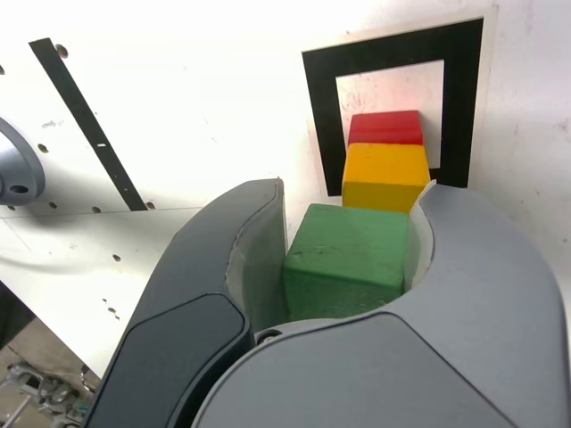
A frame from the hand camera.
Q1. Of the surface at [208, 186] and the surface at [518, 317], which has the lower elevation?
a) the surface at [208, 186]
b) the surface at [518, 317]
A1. a

